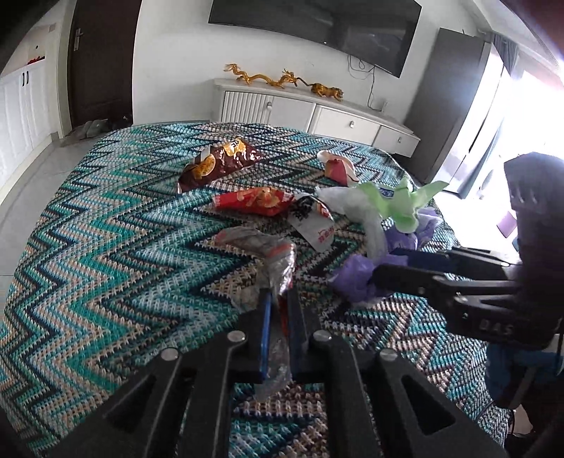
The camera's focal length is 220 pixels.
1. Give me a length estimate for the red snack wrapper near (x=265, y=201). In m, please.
0.058
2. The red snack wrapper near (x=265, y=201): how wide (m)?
0.021
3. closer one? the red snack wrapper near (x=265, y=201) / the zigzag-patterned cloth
zigzag-patterned cloth
